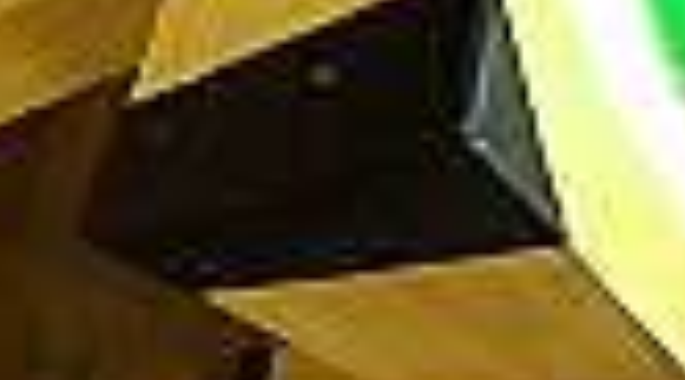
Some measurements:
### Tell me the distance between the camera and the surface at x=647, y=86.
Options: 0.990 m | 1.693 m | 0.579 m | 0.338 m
0.338 m

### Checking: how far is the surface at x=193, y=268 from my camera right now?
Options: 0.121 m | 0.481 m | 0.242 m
0.242 m

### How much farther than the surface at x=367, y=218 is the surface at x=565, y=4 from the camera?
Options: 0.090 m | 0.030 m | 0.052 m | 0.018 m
0.030 m

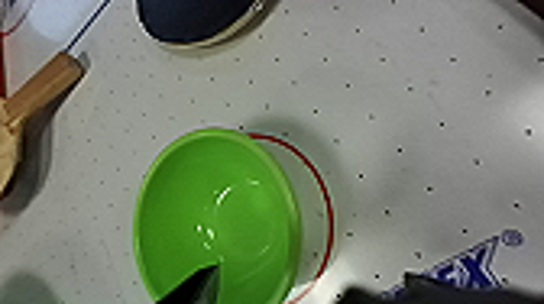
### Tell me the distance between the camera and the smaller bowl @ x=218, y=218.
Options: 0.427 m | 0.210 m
0.210 m

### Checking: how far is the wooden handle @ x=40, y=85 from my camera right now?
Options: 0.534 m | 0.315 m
0.315 m

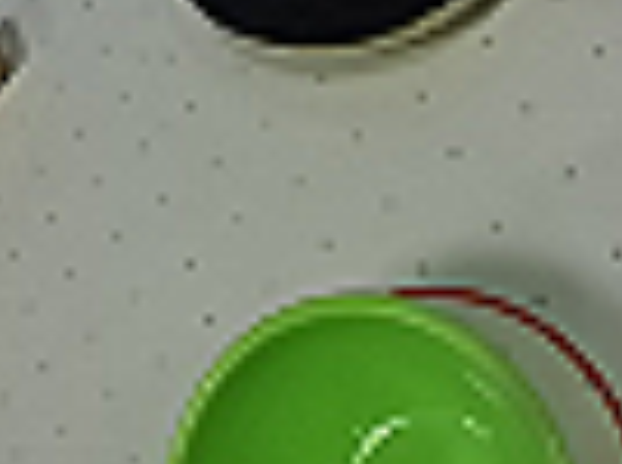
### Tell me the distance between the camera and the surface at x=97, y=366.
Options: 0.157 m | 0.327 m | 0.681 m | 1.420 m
0.327 m

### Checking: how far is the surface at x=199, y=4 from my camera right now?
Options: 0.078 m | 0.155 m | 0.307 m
0.307 m

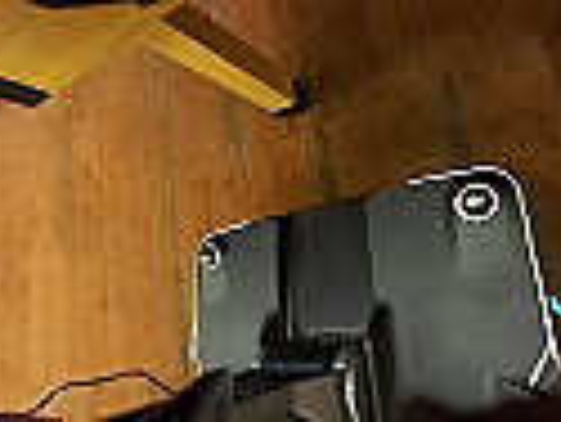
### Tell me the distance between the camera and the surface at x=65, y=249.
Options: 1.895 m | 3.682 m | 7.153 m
1.895 m

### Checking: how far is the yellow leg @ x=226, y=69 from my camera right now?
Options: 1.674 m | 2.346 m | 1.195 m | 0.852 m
0.852 m

